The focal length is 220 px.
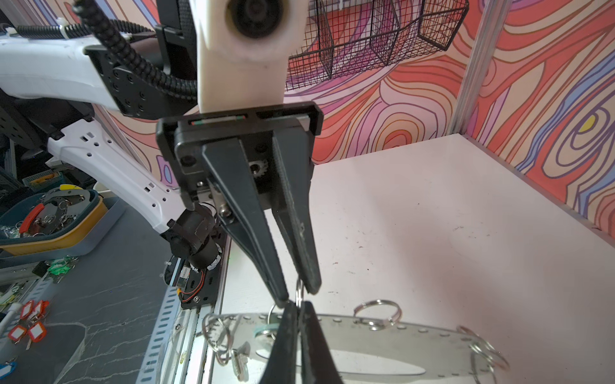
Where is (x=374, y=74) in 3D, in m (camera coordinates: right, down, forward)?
(0.219, -0.303, 0.591)

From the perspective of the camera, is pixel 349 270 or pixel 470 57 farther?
pixel 470 57

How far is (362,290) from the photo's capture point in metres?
0.393

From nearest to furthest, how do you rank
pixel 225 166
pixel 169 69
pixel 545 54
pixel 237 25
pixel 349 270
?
pixel 237 25, pixel 225 166, pixel 169 69, pixel 349 270, pixel 545 54

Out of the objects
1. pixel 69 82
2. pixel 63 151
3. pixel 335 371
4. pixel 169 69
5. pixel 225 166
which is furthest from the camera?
pixel 63 151

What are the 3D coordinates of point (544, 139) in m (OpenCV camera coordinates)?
(0.559, -0.110, 0.480)

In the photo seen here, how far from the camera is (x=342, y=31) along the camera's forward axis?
50.9 cm

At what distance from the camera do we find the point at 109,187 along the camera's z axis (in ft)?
1.138

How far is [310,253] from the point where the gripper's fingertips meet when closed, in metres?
0.025

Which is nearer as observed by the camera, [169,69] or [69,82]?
[169,69]

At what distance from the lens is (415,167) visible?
1.962ft

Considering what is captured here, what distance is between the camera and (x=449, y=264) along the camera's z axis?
0.398 metres

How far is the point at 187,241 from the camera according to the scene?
1.298 ft

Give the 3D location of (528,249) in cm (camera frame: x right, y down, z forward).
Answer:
(42.9, 9.8, 39.3)

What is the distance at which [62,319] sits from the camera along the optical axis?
453 millimetres

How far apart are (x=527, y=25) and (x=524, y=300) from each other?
54.6 cm

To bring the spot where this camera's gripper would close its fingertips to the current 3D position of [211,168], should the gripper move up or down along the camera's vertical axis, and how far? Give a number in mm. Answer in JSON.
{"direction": "up", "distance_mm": 61}

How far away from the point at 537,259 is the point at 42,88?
74.4cm

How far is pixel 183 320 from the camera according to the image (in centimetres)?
40.8

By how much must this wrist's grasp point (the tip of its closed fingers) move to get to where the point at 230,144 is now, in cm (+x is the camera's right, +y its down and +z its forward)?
(-3.3, -7.3, 1.7)

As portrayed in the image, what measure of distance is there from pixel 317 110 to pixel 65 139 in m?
0.376

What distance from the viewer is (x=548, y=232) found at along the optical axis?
0.408 meters

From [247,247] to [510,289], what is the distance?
462 mm

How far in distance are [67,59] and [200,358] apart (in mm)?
412

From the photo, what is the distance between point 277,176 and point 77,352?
0.559 m

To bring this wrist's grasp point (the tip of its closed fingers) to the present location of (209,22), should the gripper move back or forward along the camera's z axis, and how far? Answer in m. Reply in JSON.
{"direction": "back", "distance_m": 0.017}

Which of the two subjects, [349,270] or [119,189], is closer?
[119,189]
